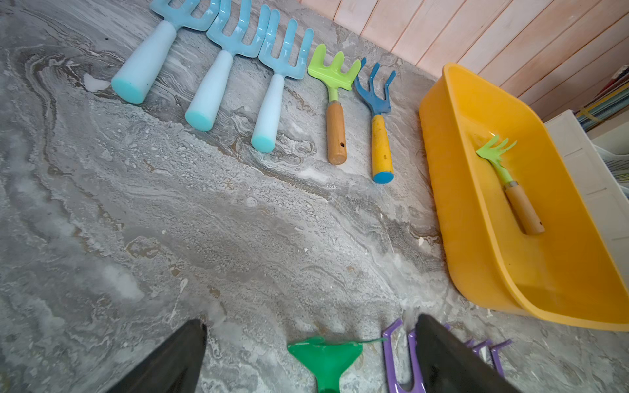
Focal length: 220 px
Operator: What depth does the camera see the spot at pixel (63, 210) at?
Robot: 16.5 cm.
Operator: Depth of the spot at pixel (453, 341) from the viewer?
Robot: 7.3 cm.
Operator: Identify whichever of the spot at pixel (338, 102) and the spot at pixel (351, 292) lies farther from the camera.
Robot: The spot at pixel (338, 102).
Operator: Please report the distance between the lens and the spot at pixel (182, 33).
Robot: 27.1 cm.
